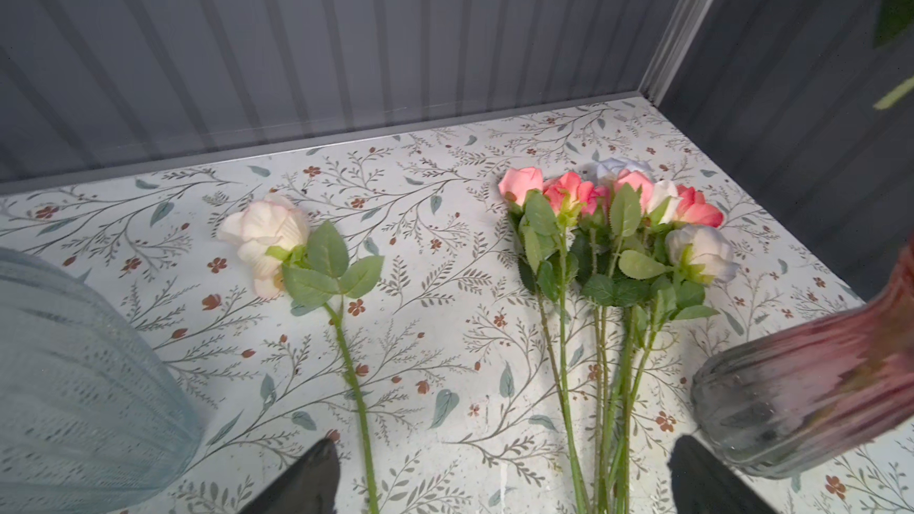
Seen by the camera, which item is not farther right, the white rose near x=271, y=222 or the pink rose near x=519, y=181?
the white rose
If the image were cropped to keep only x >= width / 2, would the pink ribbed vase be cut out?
no
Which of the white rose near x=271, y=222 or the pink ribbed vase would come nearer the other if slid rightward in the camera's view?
the white rose
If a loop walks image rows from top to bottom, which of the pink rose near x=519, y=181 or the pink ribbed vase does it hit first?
the pink rose
